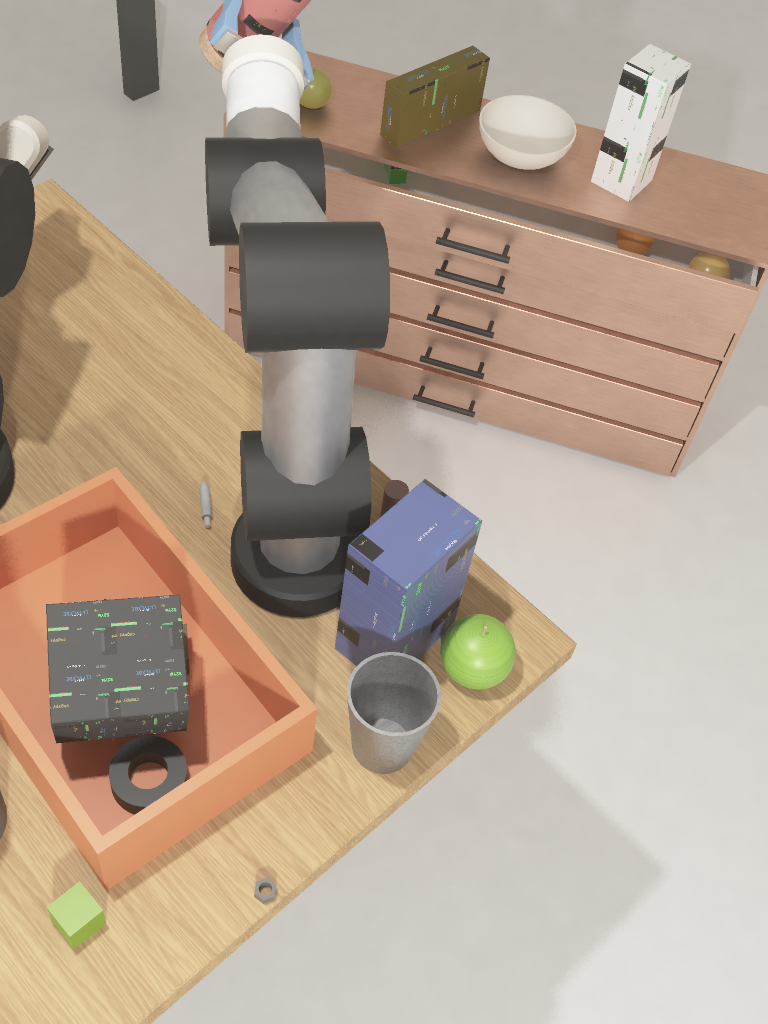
> If I drew a straight line from the box at (x=406, y=576) to point (x=90, y=510), how long would it be?
0.32 metres
> how far past the box at (x=406, y=576) is point (x=405, y=249), depth-wise
1.05 metres
> Give the depth of the plug at (x=205, y=504) relative to the camera.
1.17 metres
> Any idea how far point (x=486, y=549) is from point (x=407, y=400)?
0.36 metres
> From this vantage point, how far off is point (x=645, y=285)?
1.86 metres
> Is point (x=486, y=549) located more distant from the camera compared to the cup at (x=392, y=707)? Write 1 for yes and 0 for no.
1
